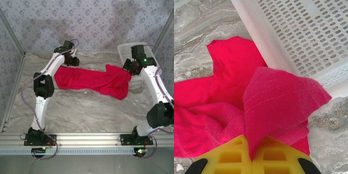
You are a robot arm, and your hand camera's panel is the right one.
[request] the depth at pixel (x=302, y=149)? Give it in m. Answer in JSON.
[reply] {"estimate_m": 0.278}
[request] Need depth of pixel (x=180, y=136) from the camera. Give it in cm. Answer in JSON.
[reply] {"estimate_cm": 31.6}
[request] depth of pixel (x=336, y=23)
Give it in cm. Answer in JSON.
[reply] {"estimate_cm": 29.6}
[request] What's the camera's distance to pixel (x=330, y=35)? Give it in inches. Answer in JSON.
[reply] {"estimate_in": 11.7}
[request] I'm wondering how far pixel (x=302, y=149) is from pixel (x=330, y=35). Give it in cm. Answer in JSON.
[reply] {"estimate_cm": 22.9}
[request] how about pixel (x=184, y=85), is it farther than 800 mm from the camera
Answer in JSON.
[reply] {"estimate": false}
